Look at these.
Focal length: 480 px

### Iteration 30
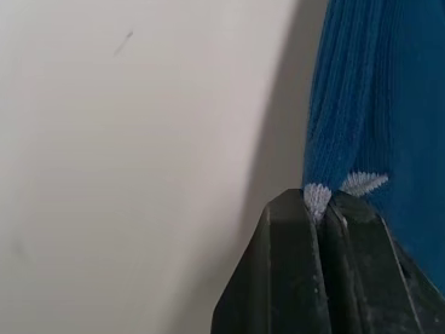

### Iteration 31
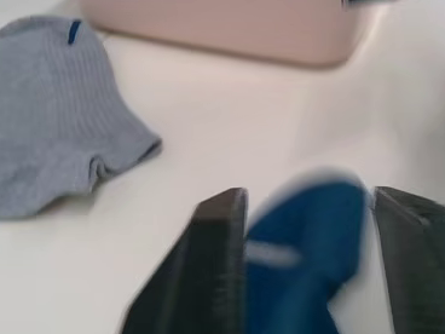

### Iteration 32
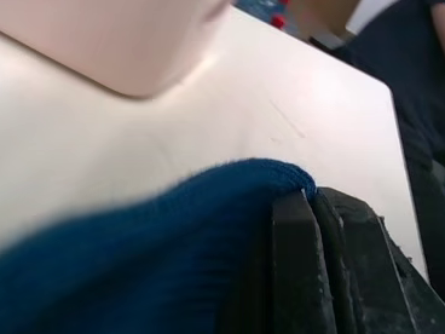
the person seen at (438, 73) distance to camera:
38.1 inches.
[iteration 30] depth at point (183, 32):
5.7 inches.
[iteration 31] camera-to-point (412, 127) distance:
10.0 inches.
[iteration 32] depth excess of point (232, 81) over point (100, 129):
5.0 inches.
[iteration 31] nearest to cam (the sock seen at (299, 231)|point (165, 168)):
The sock seen at (299, 231).
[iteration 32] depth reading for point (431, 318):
2.4 inches.
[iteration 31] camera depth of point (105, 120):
10.5 inches.
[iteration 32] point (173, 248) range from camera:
3.6 inches.
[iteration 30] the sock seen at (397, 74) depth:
4.5 inches.
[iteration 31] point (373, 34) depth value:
13.8 inches.
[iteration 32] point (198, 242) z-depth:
3.5 inches.
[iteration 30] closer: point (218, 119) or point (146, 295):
Point (146, 295).
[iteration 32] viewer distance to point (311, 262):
2.6 inches.
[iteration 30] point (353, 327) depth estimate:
2.4 inches.
